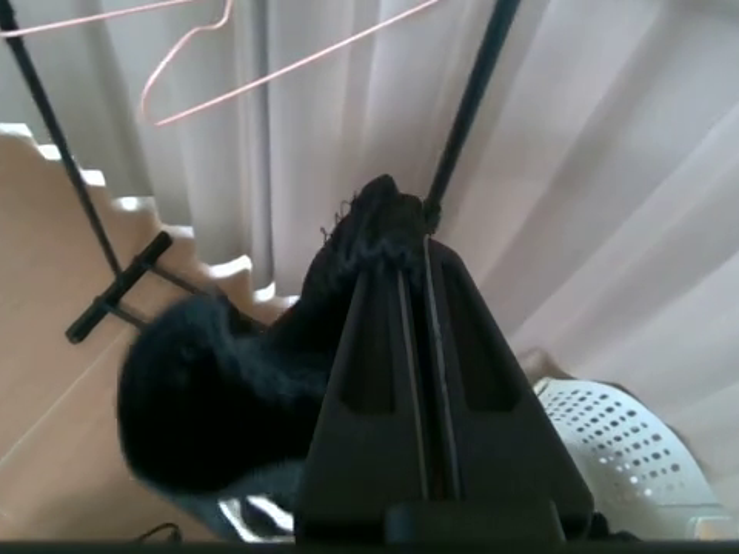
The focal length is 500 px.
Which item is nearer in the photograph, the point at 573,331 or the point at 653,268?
the point at 653,268

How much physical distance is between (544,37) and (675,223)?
34.3 centimetres

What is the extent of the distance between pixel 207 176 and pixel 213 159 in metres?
0.059

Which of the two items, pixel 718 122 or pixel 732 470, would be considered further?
pixel 732 470

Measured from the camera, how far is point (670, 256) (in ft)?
2.518

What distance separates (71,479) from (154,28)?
3.314ft

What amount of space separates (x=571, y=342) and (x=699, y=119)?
58.4 centimetres

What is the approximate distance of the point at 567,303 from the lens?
0.947m

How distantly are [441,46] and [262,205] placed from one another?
568 millimetres

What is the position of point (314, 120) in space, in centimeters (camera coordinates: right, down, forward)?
(-10.0, -28.8, 92.1)

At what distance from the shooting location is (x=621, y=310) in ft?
2.983

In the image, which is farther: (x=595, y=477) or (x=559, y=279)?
(x=595, y=477)

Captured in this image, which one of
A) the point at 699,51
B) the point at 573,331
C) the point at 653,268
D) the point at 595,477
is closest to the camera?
the point at 699,51

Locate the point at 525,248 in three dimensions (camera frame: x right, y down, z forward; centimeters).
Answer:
(29.3, -5.3, 93.3)

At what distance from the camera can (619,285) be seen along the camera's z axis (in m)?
0.876

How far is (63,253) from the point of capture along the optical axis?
4.821 ft

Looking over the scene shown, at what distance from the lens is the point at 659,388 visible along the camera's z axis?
3.352 feet

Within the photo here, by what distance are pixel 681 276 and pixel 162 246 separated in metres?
1.332

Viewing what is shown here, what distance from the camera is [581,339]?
103.2 cm

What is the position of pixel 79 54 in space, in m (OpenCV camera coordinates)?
(-0.663, -0.509, 1.134)

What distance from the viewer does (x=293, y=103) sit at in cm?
88.7

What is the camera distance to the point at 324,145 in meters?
0.972

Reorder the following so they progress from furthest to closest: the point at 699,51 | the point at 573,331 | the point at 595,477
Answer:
the point at 595,477 > the point at 573,331 > the point at 699,51
